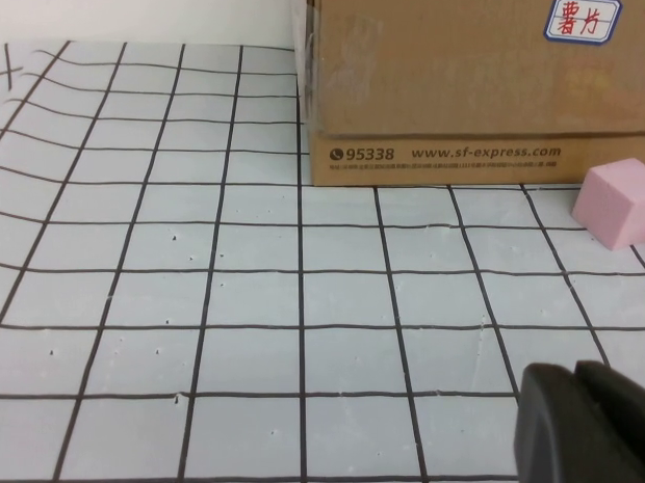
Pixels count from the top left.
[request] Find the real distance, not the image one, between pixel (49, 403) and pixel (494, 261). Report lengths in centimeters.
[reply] 24.1
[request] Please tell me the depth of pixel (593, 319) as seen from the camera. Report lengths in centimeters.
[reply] 32.6
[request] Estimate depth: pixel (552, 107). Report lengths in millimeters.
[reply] 375
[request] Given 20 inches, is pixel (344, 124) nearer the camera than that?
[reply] yes
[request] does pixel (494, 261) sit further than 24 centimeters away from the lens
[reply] yes
